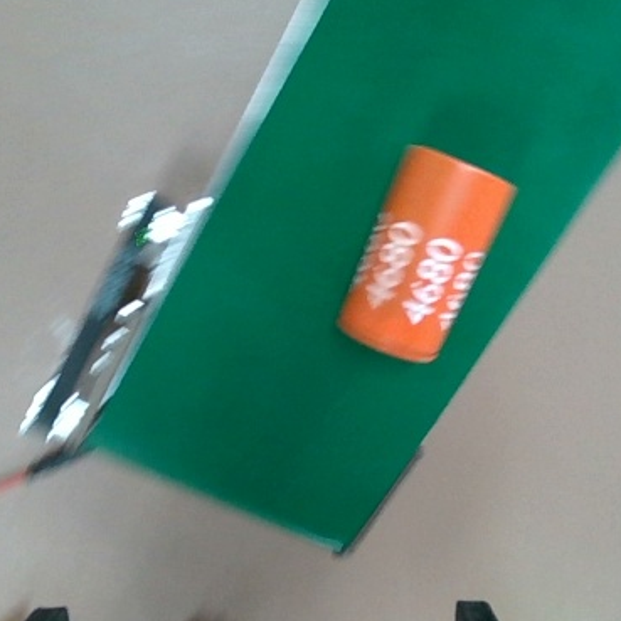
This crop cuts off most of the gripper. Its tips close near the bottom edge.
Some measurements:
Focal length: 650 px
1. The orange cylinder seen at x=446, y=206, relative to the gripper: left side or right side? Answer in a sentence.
With the gripper as reference, the orange cylinder seen at x=446, y=206 sits to the right.
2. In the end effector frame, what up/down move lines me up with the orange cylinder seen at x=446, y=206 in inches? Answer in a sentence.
To line the gripper up with the orange cylinder seen at x=446, y=206 in its own frame, it must move 4.7 inches up.
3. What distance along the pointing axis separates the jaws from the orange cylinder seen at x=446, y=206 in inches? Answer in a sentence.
Along the gripper's pointing direction, the orange cylinder seen at x=446, y=206 lies ahead of the fingertips by 4.3 inches.
